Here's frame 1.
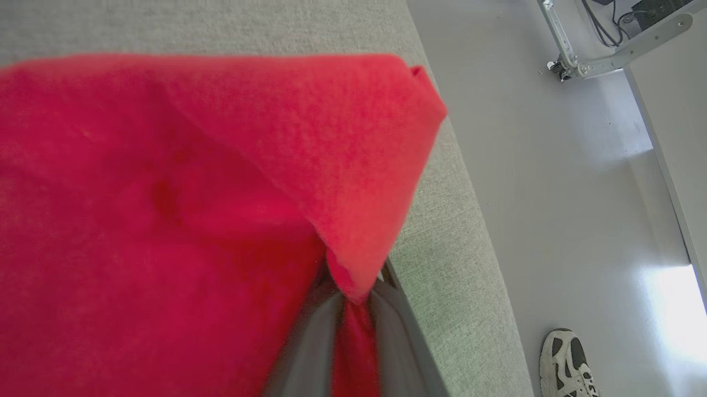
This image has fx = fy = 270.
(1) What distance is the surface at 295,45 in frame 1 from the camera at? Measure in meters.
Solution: 0.150
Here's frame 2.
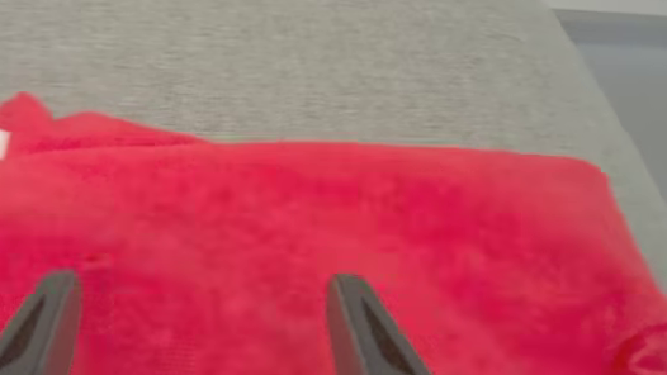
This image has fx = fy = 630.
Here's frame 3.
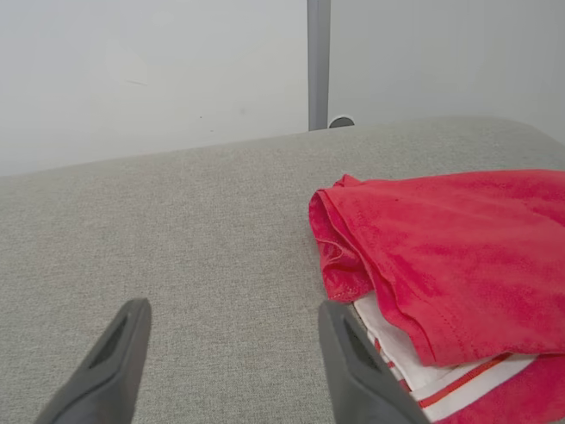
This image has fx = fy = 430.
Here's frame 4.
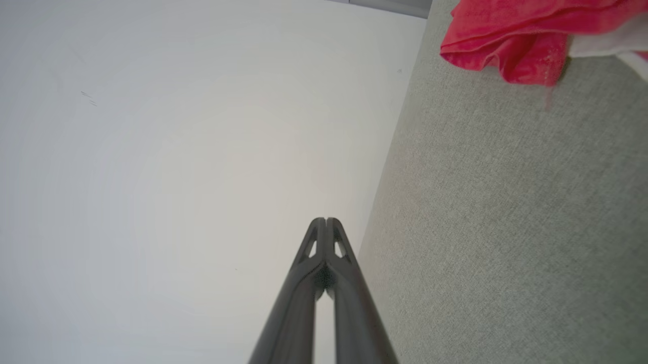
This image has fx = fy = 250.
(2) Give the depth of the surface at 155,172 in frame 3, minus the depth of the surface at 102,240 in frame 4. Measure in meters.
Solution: -0.230
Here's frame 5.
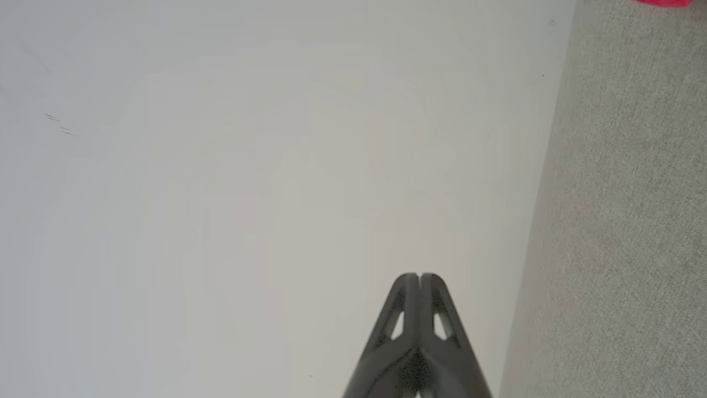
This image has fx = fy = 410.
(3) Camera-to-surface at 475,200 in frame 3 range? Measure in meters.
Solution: 0.306
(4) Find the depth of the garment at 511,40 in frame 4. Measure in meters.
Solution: 0.133
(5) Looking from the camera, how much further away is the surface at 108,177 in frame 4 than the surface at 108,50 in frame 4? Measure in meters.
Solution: 0.116
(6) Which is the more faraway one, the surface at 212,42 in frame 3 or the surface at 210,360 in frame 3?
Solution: surface at 212,42 in frame 3
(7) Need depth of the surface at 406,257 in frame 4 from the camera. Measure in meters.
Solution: 0.278
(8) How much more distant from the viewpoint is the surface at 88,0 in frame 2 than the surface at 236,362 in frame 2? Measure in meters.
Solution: 0.082
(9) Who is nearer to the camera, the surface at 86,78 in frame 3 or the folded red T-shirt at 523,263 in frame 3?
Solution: folded red T-shirt at 523,263 in frame 3
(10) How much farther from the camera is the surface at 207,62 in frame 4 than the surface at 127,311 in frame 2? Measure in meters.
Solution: 0.337
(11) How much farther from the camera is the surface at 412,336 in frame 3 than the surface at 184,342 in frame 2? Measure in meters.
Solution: 0.067
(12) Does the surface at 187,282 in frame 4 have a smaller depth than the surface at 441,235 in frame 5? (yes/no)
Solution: No
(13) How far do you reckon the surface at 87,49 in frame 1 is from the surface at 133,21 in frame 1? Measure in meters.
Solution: 0.023
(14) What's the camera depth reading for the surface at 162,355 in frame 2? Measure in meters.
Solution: 0.156
